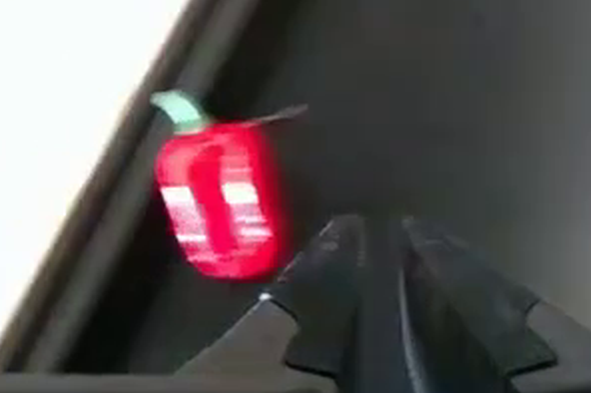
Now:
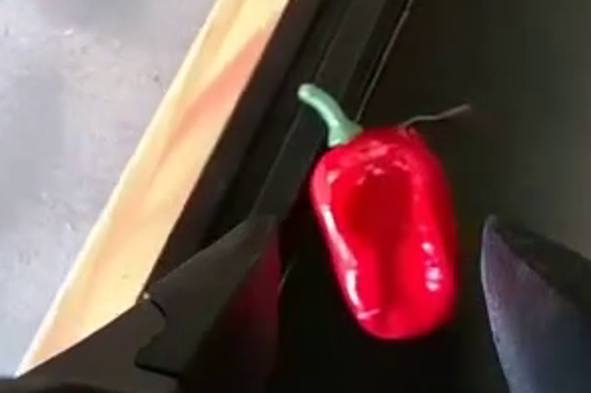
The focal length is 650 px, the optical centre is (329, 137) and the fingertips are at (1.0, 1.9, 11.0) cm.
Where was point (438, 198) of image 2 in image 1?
[268, 173]
